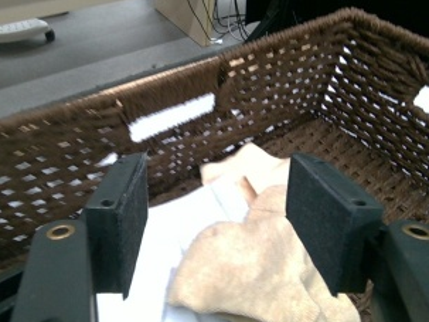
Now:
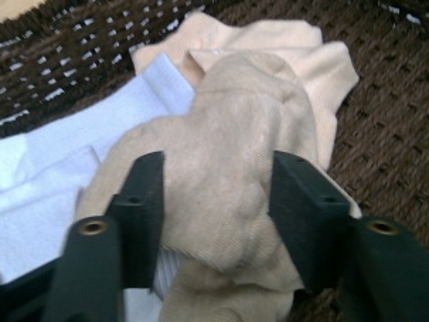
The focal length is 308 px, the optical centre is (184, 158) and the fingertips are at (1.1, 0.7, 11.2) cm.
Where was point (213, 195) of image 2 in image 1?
[270, 284]
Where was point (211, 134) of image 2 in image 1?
[263, 241]
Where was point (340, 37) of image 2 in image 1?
[353, 177]
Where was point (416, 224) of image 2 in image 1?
out of view
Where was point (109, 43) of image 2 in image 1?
[187, 158]
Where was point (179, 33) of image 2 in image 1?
[236, 157]
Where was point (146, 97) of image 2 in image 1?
[211, 203]
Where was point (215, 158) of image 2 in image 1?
[268, 259]
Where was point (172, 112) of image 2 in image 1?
[230, 219]
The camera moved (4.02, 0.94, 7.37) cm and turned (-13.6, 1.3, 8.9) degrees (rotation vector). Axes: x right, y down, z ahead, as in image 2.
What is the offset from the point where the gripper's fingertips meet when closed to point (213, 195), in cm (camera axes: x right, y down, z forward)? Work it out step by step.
In image 1: (270, 284)
Lens distortion: small
Corrected for the turn = (270, 284) rotated by (13.6, -1.3, -8.9) degrees = (269, 192)
Disparity in x = 269 - 213 = 56 px
Pixels from centre = 269 - 184 = 85 px
Depth = (focal length * move right - pixels from centre * move ahead) / disparity = (308 * 4.02 - 85 * 7.37) / 56 = (1238.16 - 626.45) / 56 = 611.71 / 56 = 10.9 cm
Right of the camera = (x - centre x) * depth / focal length = (213 - 184) * 10.9 / 308 = 1.0 cm
Down from the camera = (y - centre y) * depth / focal length = (195 - 158) * 10.9 / 308 = 1.3 cm
Offset = (right, down, depth) - fingertips = (1.0, 1.3, 10.9) - (1.1, 0.7, 11.2) = (-0.1, 0.6, -0.3) cm
Between the fingers? yes
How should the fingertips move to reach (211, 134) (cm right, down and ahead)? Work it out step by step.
In image 1: (263, 241)
Lens distortion: small
Corrected for the turn = (263, 241) rotated by (13.6, -1.3, -8.9) degrees = (259, 154)
Disparity in x = 259 - 211 = 48 px
Pixels from centre = 259 - 184 = 75 px
Depth = (focal length * move right - pixels from centre * move ahead) / disparity = (308 * 4.02 - 75 * 7.37) / 48 = (1238.16 - 552.75) / 48 = 685.41 / 48 = 14.3 cm
Right of the camera = (x - centre x) * depth / focal length = (211 - 184) * 14.3 / 308 = 1.3 cm
Down from the camera = (y - centre y) * depth / focal length = (134 - 158) * 14.3 / 308 = -1.1 cm
Offset = (right, down, depth) - fingertips = (1.3, -1.1, 14.3) - (1.1, 0.7, 11.2) = (0.2, -1.8, 3.1) cm
Between the fingers? no
